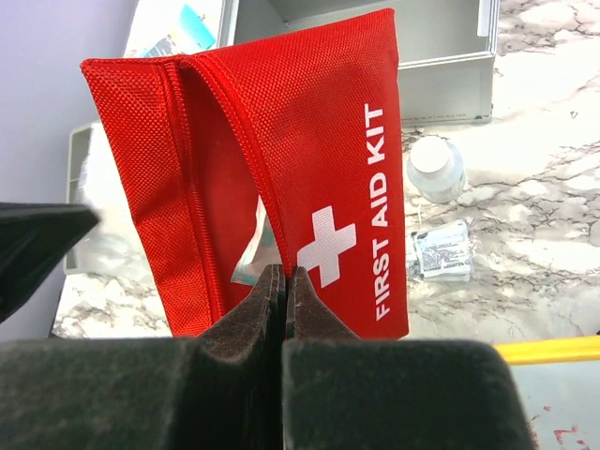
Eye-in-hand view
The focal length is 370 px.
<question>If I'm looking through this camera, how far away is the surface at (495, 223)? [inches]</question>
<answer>13.6 inches.</answer>
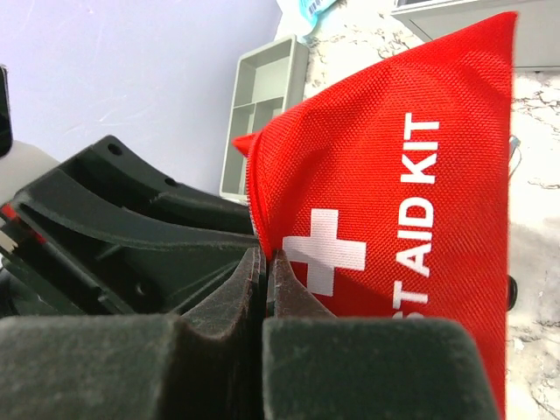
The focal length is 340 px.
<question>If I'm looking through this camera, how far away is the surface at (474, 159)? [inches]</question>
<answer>5.0 inches.</answer>
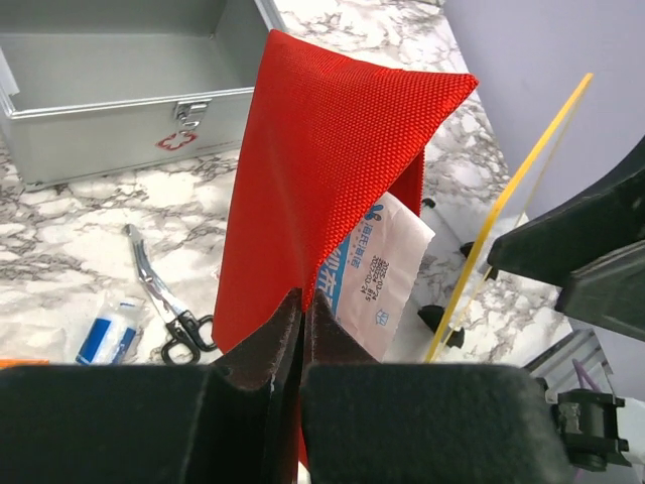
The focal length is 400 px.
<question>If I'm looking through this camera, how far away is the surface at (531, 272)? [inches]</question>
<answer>7.0 inches.</answer>
